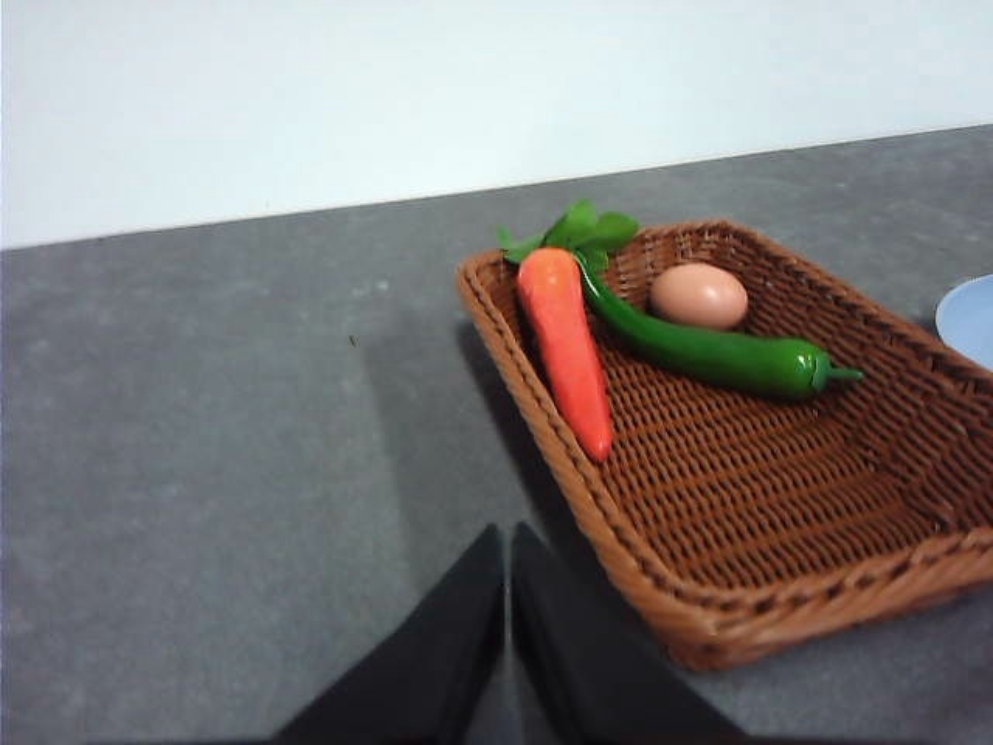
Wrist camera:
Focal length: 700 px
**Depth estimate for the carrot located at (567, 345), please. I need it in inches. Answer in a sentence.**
Measured from the camera, the carrot located at (567, 345) is 14.5 in away.

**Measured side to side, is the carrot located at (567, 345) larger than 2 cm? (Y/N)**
Y

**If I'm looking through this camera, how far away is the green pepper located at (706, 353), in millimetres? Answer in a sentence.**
In this image, the depth of the green pepper located at (706, 353) is roughly 382 mm.

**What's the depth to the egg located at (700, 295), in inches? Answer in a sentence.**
In camera coordinates, the egg located at (700, 295) has a depth of 16.6 in.

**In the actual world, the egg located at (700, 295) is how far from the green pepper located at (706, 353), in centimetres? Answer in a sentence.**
Measured in 3D, the distance from the egg located at (700, 295) to the green pepper located at (706, 353) is 5.3 cm.

